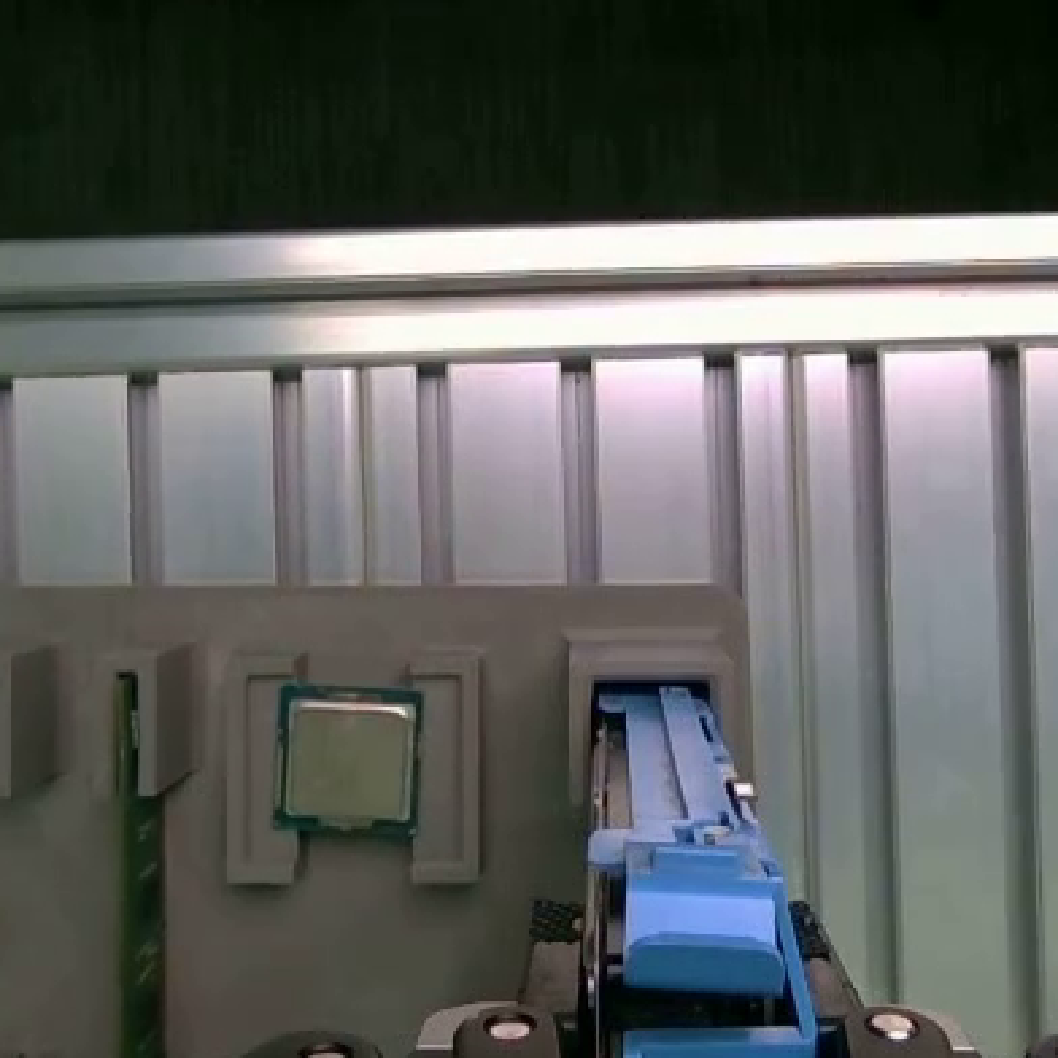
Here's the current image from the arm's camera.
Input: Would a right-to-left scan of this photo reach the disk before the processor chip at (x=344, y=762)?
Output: yes
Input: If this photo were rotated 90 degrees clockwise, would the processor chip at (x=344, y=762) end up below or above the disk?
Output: above
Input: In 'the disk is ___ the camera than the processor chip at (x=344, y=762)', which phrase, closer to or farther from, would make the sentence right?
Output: closer to
